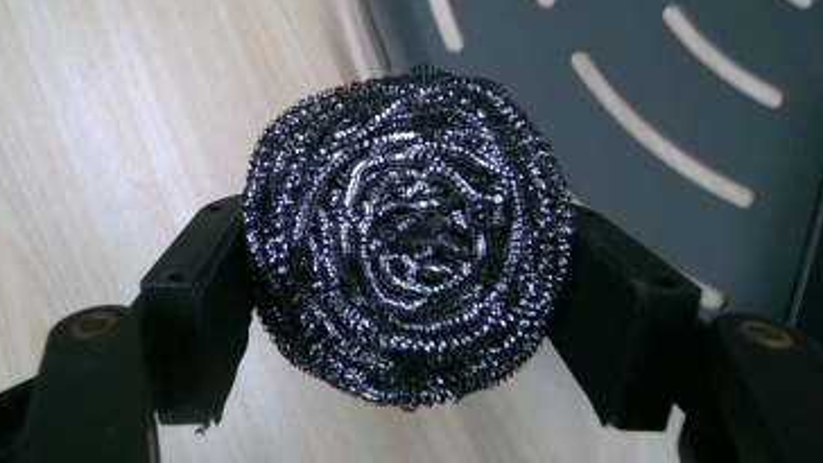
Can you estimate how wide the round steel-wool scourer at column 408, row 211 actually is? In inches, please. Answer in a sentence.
For the round steel-wool scourer at column 408, row 211, the width is 1.8 in.
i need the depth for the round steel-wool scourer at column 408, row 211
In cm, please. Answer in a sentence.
The camera sees the round steel-wool scourer at column 408, row 211 at a depth of 6.5 cm.
